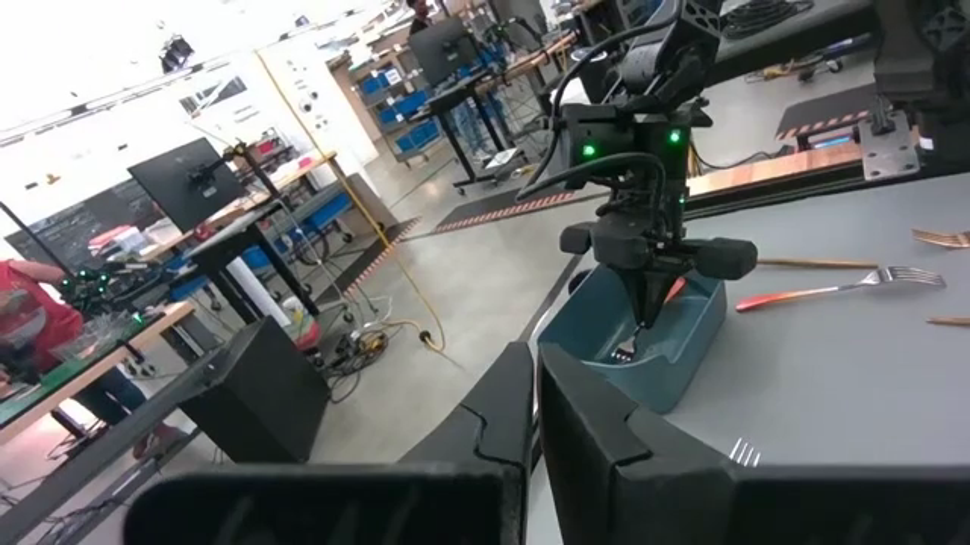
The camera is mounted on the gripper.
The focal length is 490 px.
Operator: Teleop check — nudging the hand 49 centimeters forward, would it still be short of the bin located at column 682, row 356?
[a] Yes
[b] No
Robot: [b]
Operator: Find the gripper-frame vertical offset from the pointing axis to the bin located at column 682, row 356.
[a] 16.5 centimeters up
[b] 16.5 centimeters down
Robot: [b]
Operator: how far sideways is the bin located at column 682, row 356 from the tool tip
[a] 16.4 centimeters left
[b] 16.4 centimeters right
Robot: [b]
